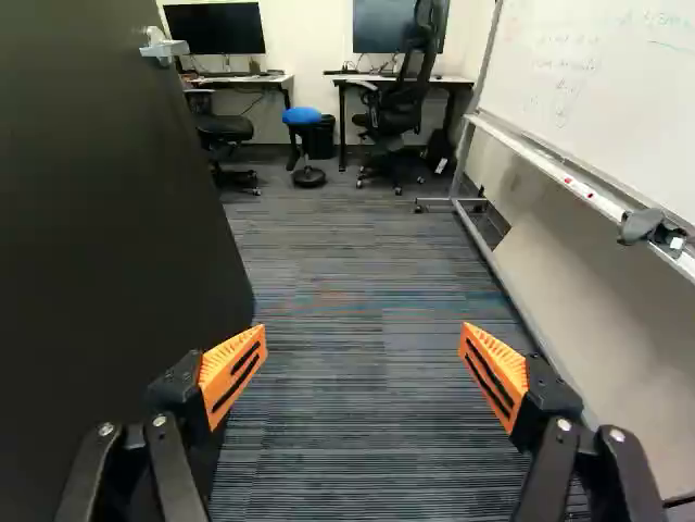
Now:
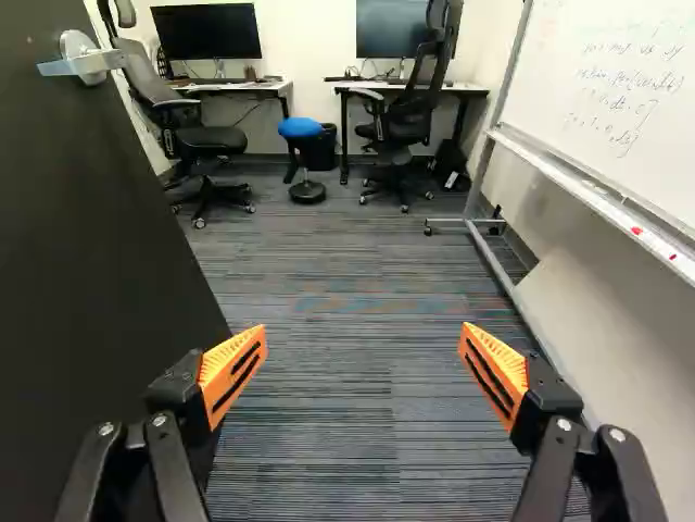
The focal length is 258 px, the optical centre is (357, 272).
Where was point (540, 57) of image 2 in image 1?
[507, 50]
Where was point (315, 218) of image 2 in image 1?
[316, 199]
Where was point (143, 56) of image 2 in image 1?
hidden
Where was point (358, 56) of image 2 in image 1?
[355, 51]
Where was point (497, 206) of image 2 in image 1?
[481, 187]
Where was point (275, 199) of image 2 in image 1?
[279, 184]
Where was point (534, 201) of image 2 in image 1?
[510, 179]
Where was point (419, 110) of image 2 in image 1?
[410, 100]
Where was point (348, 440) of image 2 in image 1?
[347, 364]
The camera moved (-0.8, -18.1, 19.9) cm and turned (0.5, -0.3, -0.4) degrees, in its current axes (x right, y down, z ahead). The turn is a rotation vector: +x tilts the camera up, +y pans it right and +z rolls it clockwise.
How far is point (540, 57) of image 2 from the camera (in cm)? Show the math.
Same point in image 1: (507, 50)
Lens distortion: small
Without the rotation = (507, 50) rotated by (-0.5, 0.3, 0.4) degrees = (509, 54)
Disparity in x = 509 − 540 = -31 px
Pixels from centre = 509 − 357 = 152 px
Depth = (focal length × move right − pixels from centre × move ahead) / disparity = (258 × (-0.8) − 152 × 19.9) / (-31) = (-206.4 − 3024.8) / (-31) = -3231.2 / (-31) = 104.2 cm
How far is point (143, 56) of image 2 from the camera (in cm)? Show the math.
Same point in image 1: hidden, so can't triangulate
Estimated depth ≈ 154.1 cm
